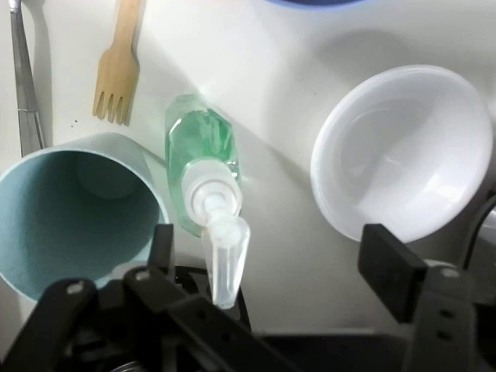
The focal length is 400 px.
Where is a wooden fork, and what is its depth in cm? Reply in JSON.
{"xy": [117, 68], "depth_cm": 28.8}
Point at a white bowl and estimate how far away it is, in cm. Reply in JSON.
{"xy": [403, 150], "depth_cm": 32.6}
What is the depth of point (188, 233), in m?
0.342
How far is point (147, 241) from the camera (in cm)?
24.3
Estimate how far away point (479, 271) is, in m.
0.296
